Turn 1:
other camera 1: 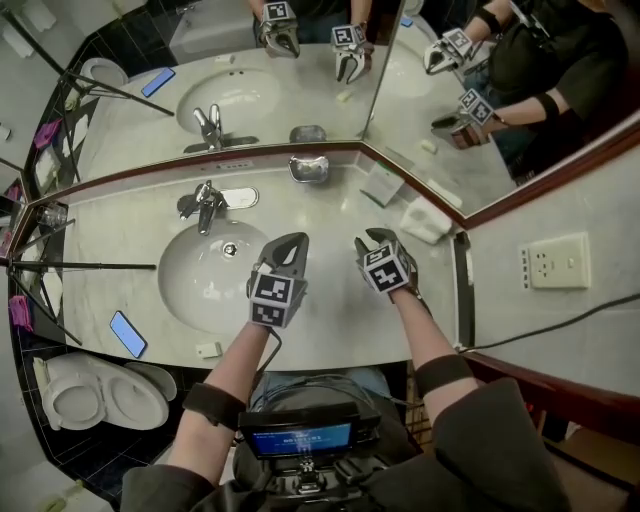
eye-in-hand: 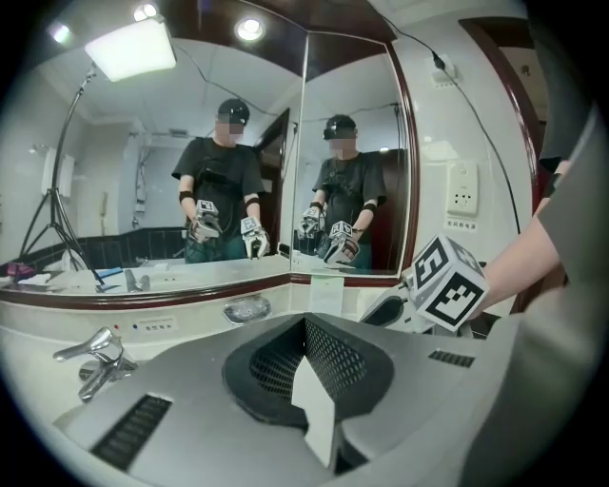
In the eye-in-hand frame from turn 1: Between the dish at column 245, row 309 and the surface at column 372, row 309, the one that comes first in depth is the surface at column 372, row 309.
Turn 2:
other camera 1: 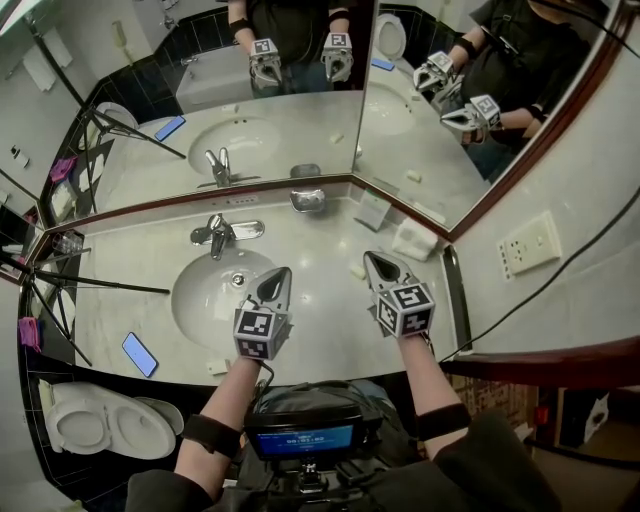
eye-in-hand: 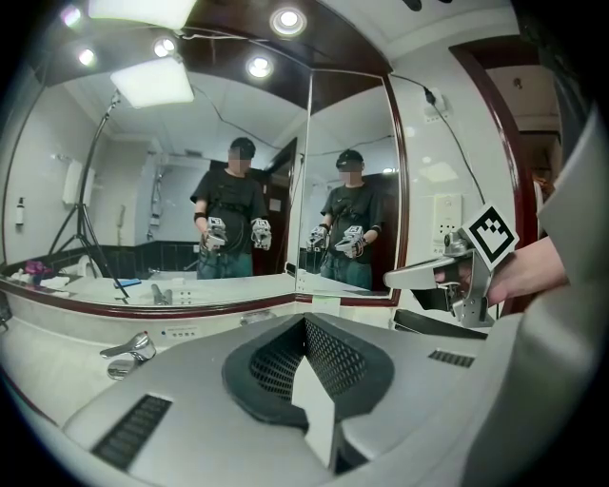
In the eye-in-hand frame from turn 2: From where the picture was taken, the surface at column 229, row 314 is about 36.4 centimeters away.
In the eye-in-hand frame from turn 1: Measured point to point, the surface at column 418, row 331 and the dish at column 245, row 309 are 32.4 centimeters apart.
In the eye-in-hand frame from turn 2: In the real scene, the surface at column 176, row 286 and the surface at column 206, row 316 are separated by 56.2 centimeters, point to point.
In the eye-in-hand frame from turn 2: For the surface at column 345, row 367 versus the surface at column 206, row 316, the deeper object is the surface at column 206, row 316.
